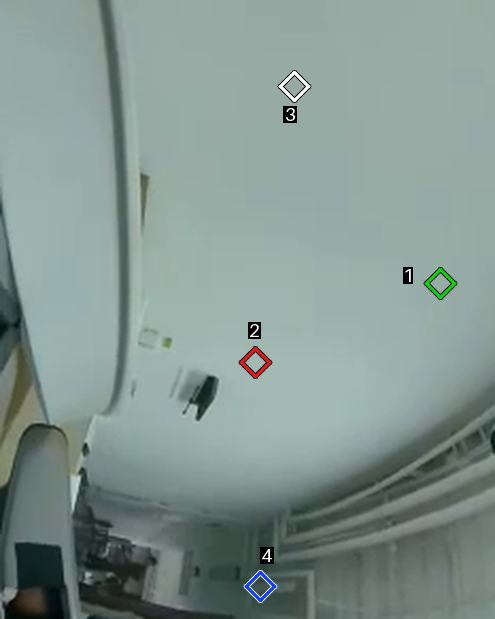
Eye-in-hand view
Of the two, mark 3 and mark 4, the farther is mark 4.
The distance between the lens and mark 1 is 1.07 metres.
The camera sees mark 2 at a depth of 1.36 metres.
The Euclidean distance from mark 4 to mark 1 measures 3.88 metres.
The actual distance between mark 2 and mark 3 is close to 1.01 metres.
